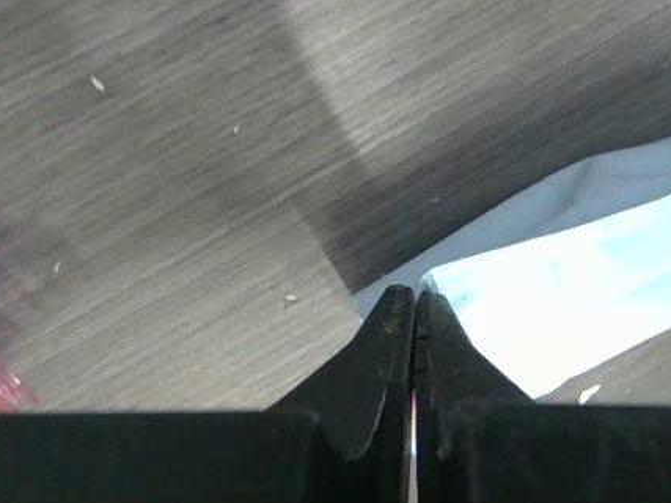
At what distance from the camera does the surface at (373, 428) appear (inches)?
2.9 inches

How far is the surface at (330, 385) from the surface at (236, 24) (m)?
0.077 meters

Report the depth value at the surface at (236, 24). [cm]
13.3 centimeters

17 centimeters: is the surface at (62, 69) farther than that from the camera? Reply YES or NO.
NO

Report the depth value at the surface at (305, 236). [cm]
16.7 centimeters

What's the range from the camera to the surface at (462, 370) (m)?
0.094 meters

